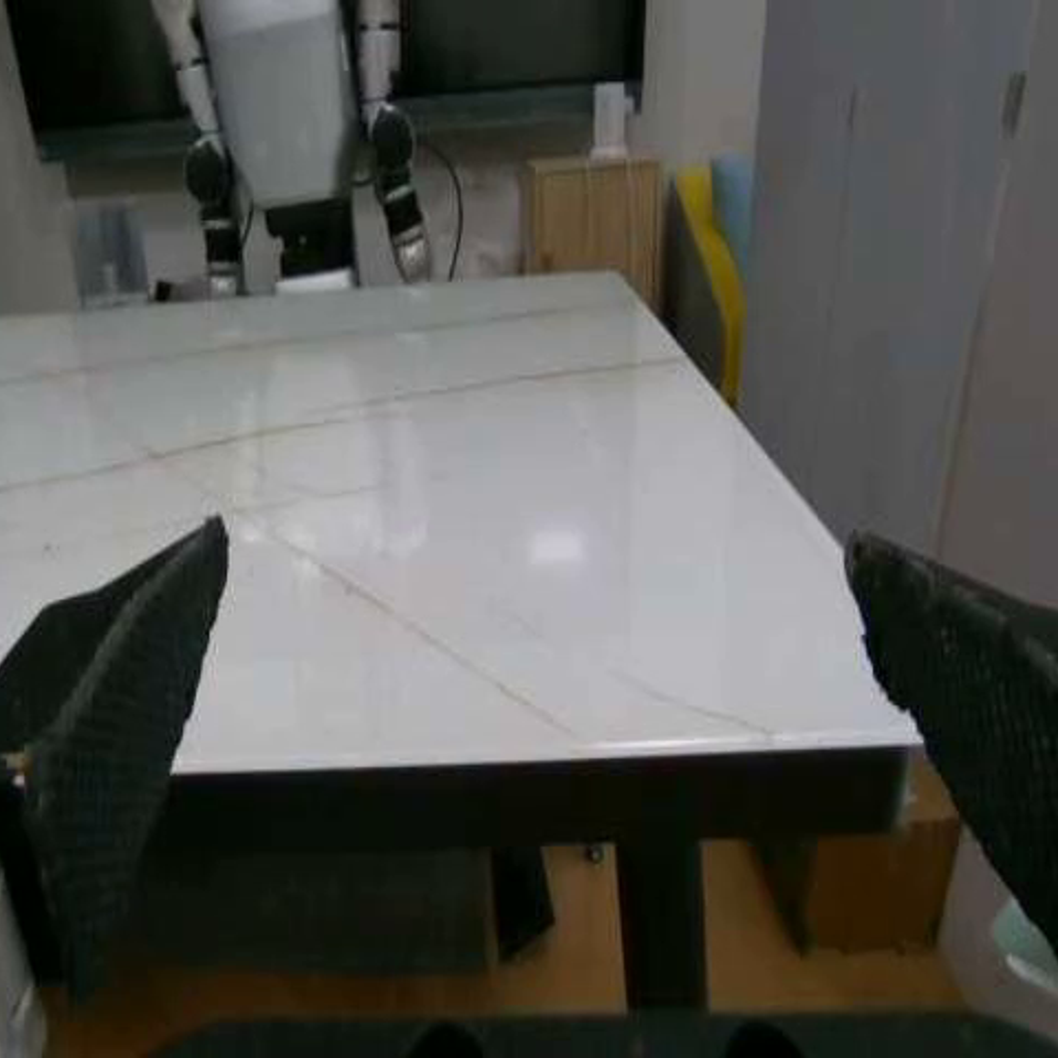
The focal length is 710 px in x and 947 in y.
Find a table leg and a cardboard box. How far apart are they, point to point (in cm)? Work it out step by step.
Table leg: pixel (657, 876), depth ≈ 35.5 cm
Cardboard box: pixel (849, 893), depth ≈ 103.1 cm
Difference across the image ≈ 54.4 cm
Depth difference = 103.1 − 35.5 = 67.6 cm
Distance = √(difference across the image² + depth difference²) = √(54.4² + 67.6²) = 86.8 cm
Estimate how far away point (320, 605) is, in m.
0.342
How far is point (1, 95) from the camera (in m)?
2.354
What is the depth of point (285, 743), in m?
0.267
